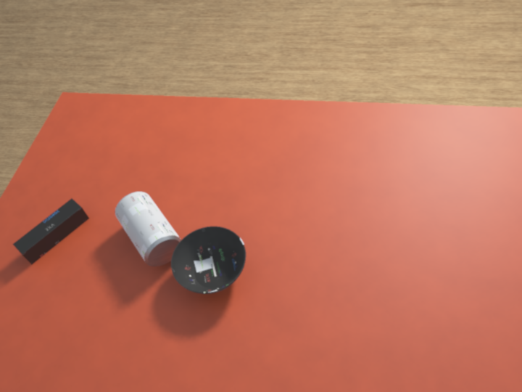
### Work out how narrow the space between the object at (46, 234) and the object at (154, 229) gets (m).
0.070

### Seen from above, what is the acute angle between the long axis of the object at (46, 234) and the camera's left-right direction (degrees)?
46

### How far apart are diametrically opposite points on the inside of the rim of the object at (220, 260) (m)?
0.115

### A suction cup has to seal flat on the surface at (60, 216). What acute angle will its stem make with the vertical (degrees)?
0

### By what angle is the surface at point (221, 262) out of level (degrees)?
0

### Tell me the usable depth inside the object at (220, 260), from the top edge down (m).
0.040

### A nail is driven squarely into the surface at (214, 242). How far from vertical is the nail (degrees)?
51

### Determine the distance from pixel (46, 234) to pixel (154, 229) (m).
0.205

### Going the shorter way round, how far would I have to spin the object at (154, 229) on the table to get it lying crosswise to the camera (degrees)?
56

